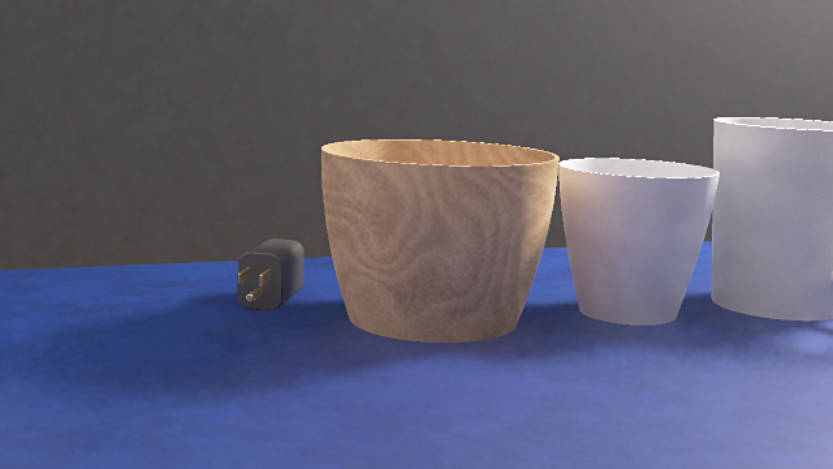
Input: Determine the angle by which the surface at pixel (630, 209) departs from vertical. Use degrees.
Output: 8°
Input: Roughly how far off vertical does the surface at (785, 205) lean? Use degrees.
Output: 4°
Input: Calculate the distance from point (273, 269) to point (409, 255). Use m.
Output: 0.106 meters
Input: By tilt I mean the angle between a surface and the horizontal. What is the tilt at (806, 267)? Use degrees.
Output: 86°
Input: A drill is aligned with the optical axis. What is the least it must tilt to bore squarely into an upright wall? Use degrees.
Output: 10°
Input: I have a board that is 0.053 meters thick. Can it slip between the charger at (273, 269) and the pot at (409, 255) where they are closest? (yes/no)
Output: no
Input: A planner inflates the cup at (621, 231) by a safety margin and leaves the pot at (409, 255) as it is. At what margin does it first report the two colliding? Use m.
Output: 0.011 meters
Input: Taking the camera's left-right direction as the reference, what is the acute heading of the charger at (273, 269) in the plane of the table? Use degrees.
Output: 80°
